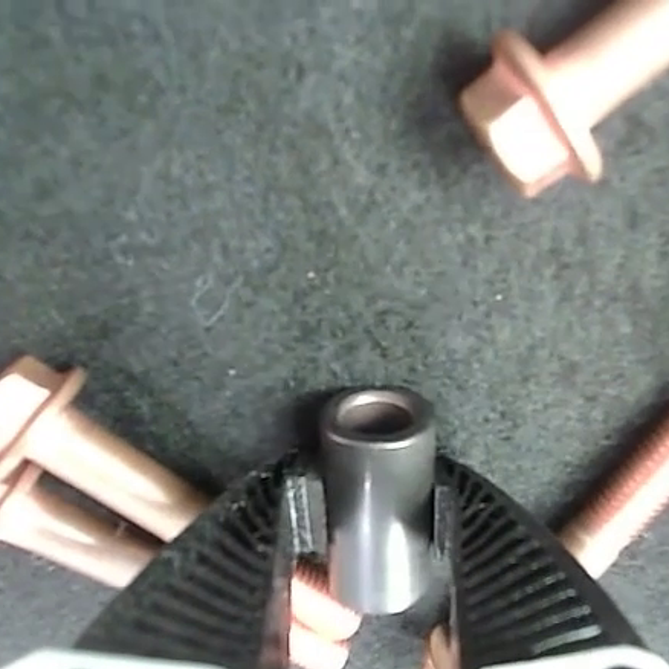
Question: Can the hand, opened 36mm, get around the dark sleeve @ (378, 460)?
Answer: yes

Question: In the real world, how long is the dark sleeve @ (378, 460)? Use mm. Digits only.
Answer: 40

